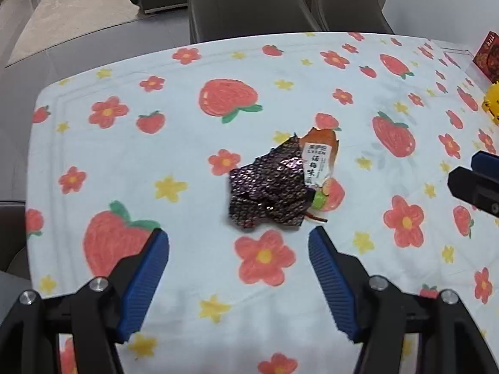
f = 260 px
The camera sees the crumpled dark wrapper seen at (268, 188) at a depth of 213 mm.
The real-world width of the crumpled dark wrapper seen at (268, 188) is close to 67 mm.
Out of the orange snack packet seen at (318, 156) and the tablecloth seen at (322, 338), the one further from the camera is the orange snack packet.
